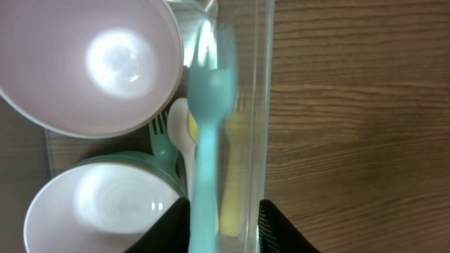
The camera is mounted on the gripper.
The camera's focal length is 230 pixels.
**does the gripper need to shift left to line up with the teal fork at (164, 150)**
yes

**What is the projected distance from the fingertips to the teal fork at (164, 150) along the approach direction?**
about 127 millimetres

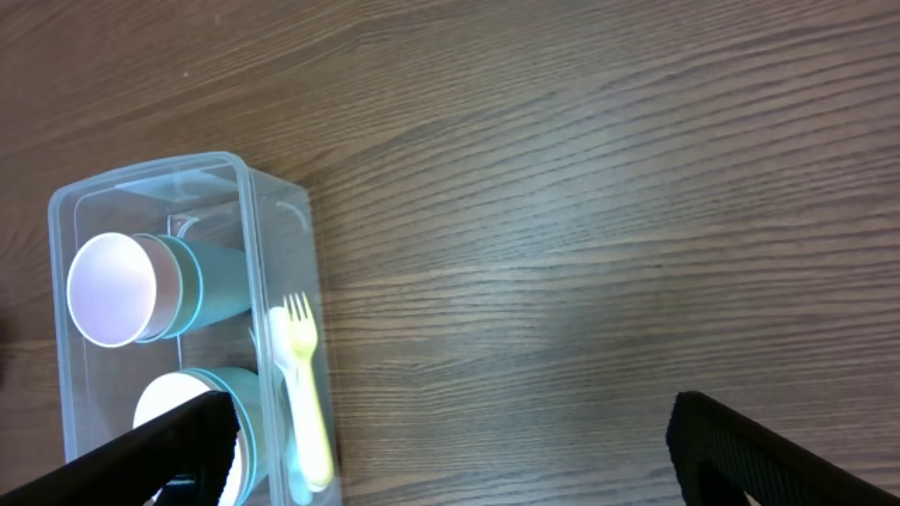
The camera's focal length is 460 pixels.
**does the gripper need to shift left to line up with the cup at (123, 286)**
yes

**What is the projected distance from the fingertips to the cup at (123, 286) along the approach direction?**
about 187 millimetres

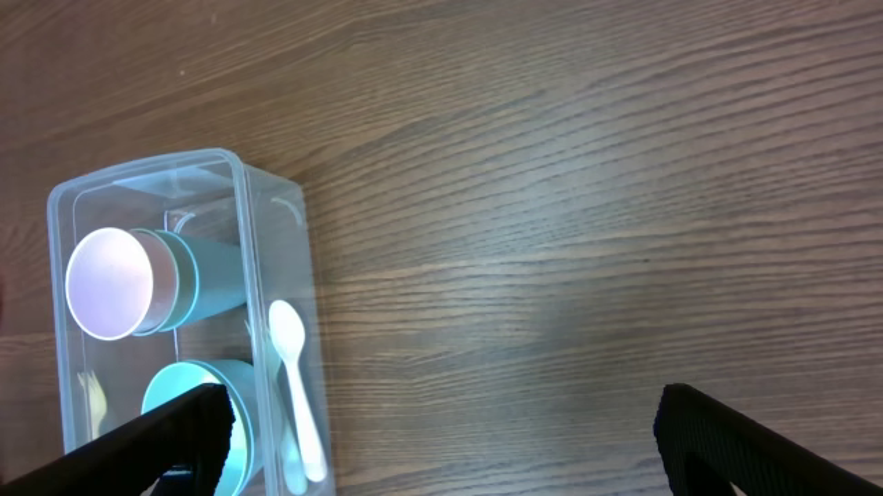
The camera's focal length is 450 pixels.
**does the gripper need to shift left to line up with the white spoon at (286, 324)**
yes

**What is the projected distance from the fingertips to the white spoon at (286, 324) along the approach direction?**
about 246 millimetres

